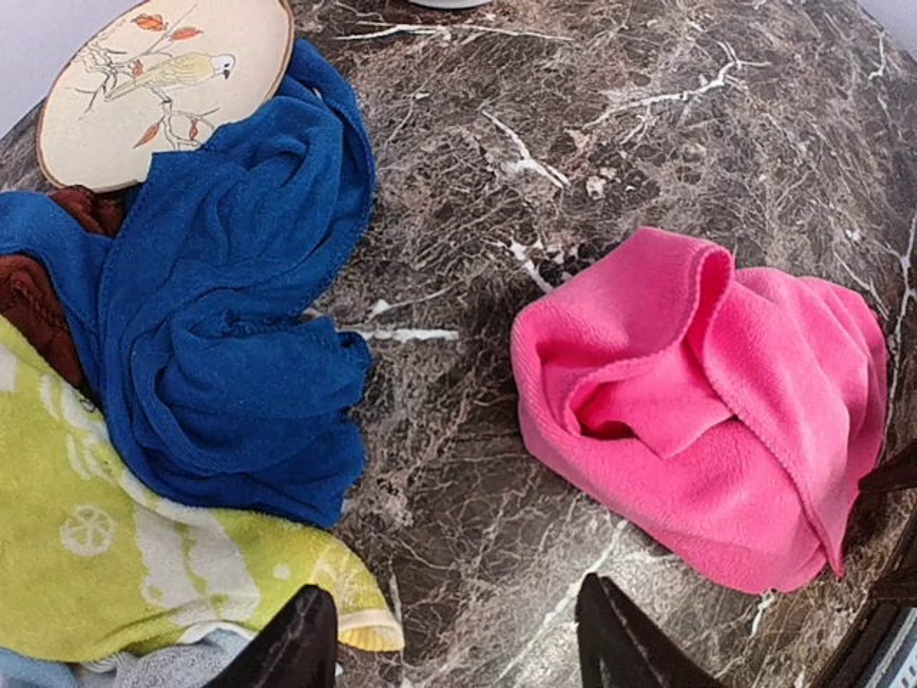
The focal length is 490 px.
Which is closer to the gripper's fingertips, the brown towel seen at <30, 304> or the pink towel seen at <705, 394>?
The pink towel

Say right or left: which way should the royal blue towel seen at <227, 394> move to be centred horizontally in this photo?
Right

